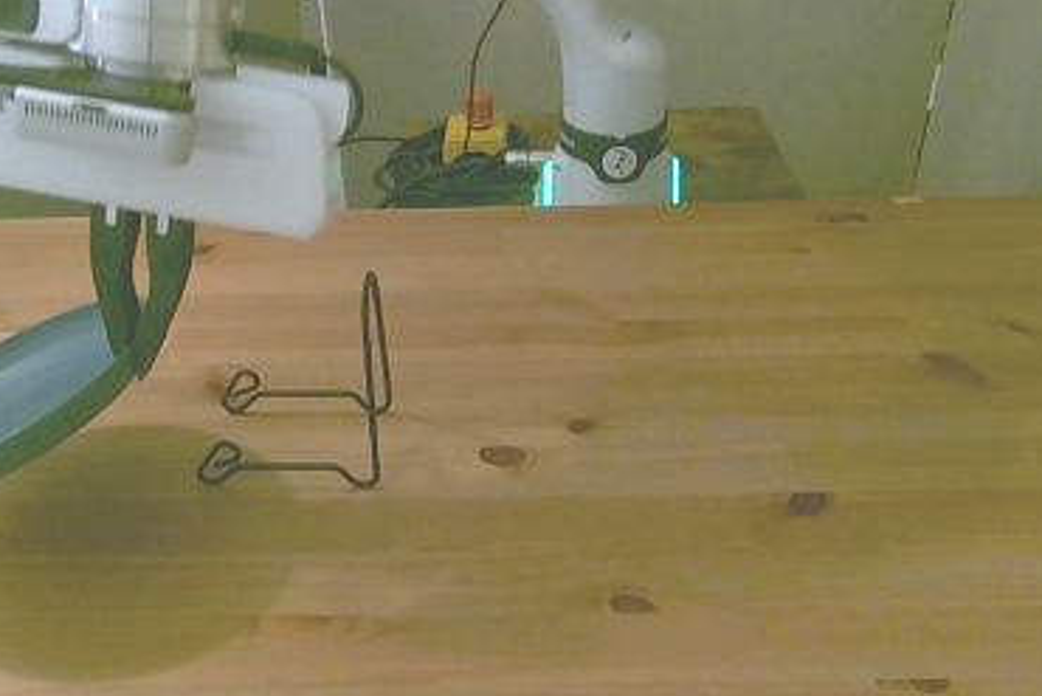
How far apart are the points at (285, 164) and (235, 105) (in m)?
0.037
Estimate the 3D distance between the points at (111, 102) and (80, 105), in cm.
1.6
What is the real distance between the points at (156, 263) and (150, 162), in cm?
5.7
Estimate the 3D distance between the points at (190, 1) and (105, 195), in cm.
11.5
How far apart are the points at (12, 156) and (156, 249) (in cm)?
8.4
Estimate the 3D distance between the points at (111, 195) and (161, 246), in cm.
3.6
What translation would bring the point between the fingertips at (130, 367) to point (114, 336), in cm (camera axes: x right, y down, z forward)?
-0.4, -1.8, -1.8
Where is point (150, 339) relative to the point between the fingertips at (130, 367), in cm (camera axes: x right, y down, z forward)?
1.6, -1.7, -1.9
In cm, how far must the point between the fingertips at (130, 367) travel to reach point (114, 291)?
5.0
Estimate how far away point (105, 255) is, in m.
0.576
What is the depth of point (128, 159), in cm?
54.8
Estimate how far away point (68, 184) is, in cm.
55.7
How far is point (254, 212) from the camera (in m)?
0.549
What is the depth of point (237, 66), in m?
0.539
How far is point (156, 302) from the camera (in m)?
0.581
